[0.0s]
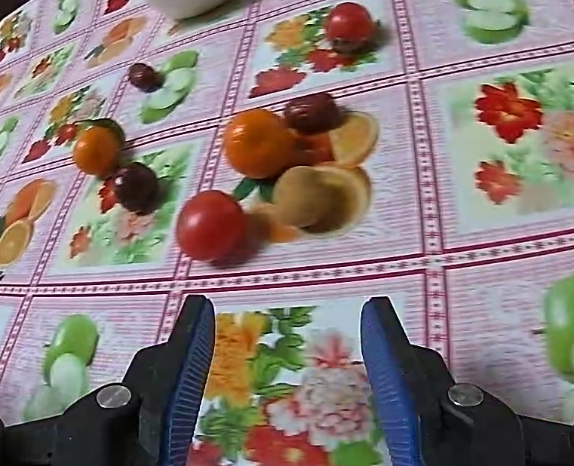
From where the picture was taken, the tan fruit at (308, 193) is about 207 millimetres away.
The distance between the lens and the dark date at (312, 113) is 247 millimetres.
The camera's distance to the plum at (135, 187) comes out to 262 millimetres.
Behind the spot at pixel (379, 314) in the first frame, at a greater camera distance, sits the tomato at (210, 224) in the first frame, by 103 millimetres.
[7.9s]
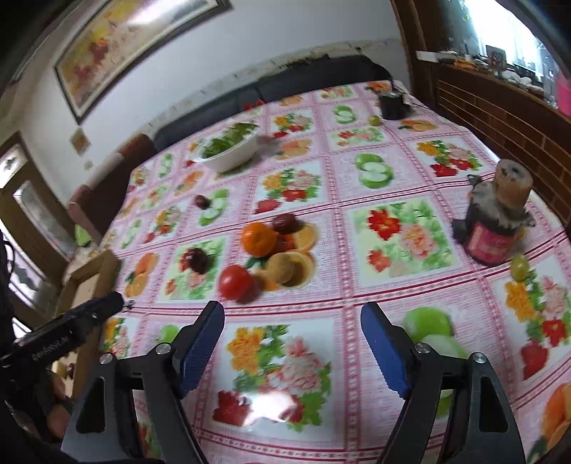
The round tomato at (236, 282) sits 192 millimetres from the camera.
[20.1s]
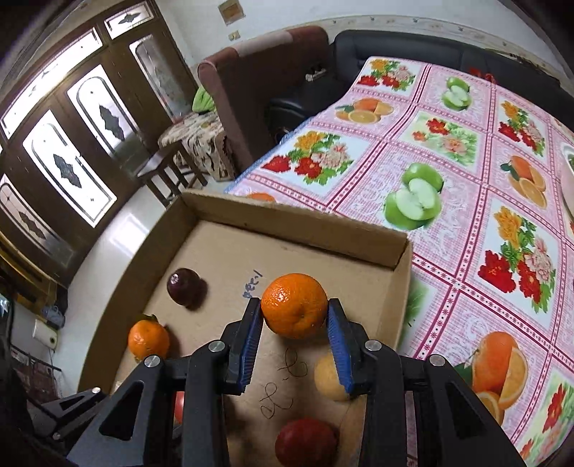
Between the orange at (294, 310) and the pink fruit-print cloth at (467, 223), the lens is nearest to the orange.
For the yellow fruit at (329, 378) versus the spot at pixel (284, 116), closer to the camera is the yellow fruit at (329, 378).
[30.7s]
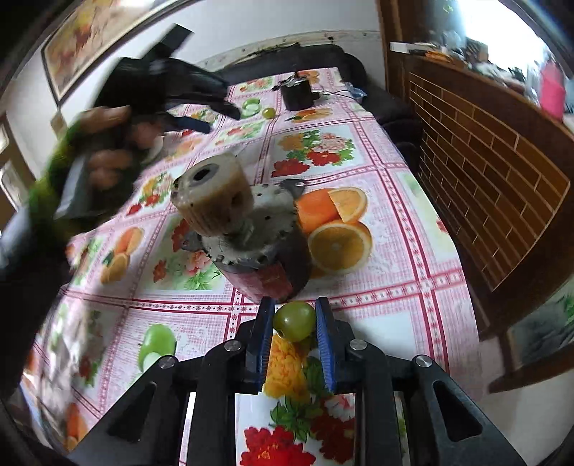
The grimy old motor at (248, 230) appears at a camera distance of 109 millimetres.
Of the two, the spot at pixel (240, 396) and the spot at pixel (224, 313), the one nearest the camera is the spot at pixel (240, 396).
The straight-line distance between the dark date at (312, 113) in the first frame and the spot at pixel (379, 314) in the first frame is 163 millimetres.
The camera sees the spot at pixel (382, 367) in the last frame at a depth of 63 millimetres.
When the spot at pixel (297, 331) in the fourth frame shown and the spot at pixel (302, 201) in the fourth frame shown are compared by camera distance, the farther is the spot at pixel (302, 201) in the fourth frame shown.
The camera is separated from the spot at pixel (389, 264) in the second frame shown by 181 millimetres.
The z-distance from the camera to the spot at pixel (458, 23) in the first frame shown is 263 millimetres.
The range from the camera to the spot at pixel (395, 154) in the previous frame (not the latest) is 203 millimetres.
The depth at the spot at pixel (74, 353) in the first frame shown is 226 millimetres.
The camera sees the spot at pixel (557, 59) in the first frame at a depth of 212 millimetres.
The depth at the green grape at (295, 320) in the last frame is 113 millimetres.
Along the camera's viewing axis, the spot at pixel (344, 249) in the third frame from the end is 207 millimetres out.
